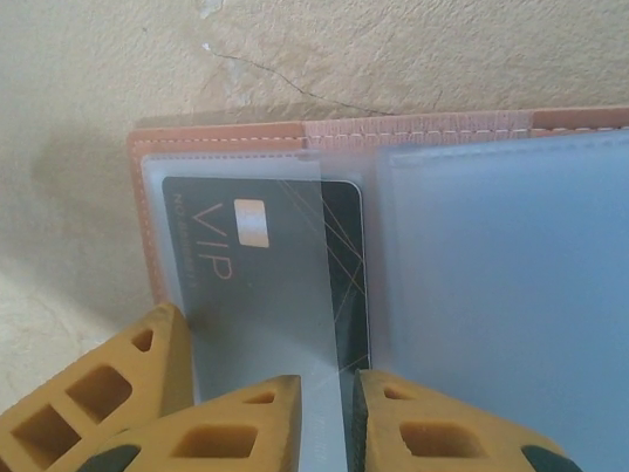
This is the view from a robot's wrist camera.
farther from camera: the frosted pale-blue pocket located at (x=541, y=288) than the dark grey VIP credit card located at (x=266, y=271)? no
